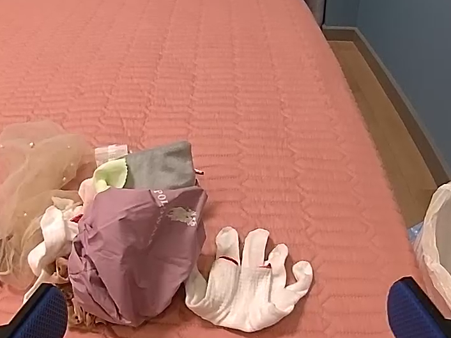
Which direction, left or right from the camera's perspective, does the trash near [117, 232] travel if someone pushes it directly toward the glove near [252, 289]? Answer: right
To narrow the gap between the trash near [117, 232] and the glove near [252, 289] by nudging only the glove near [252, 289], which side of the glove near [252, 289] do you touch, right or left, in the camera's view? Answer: right
